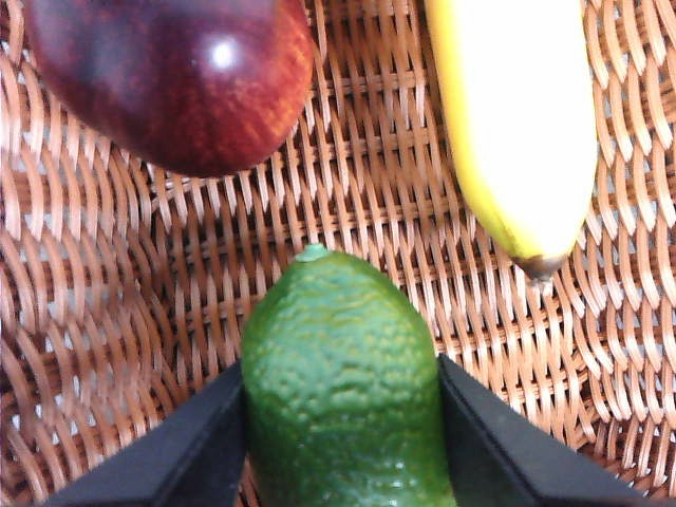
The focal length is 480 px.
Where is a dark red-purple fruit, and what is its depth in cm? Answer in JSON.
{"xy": [170, 79], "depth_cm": 10.0}
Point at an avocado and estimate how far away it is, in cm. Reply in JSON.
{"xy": [338, 392], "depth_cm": 9.1}
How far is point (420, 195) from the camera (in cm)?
16.0
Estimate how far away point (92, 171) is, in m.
0.137
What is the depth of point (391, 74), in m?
0.161
